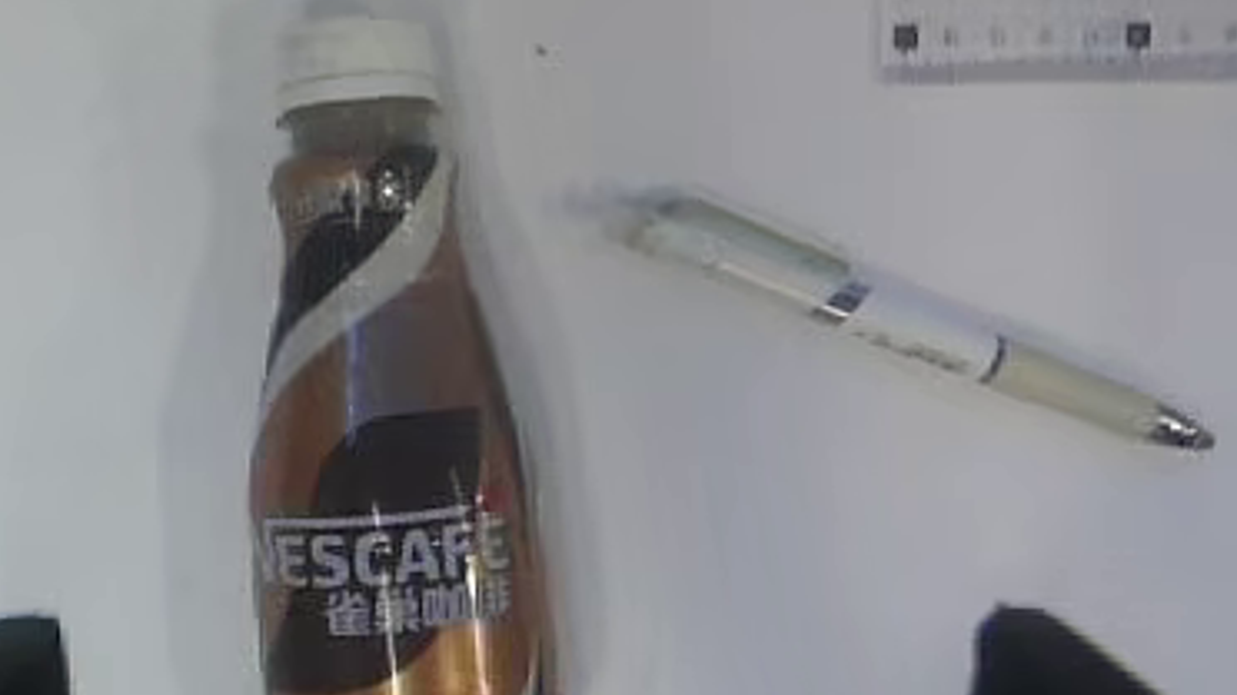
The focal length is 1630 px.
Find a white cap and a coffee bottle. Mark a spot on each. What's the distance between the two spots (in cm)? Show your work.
White cap: at (347, 54), depth ≈ 31.3 cm
Coffee bottle: at (400, 560), depth ≈ 29.7 cm
Difference in the image plane ≈ 9.5 cm
Depth difference = 31.3 − 29.7 = 1.6 cm
Straight-line distance = √(difference in the image plane² + depth difference²) = √(9.5² + 1.6²) = 9.6 cm
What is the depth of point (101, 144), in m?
0.345
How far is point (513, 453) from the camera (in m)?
0.311
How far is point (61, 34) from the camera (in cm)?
34.3
